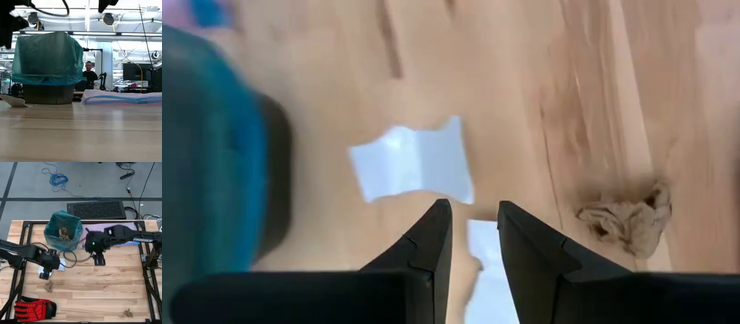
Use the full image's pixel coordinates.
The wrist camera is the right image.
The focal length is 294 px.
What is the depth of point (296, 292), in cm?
3.4
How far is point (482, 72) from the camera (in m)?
0.238
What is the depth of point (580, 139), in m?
0.234
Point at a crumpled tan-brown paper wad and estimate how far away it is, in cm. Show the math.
Position in the image: (627, 216)
Edge pixels: (598, 237), (671, 215)
Size in pixels = √((671 − 598)² + (237 − 215)²) = 76 px
Actual size ≈ 5.6 cm
Depth = focal length × actual size ÷ size in pixels = 294 × 5.6 ÷ 76 = 21.7 cm
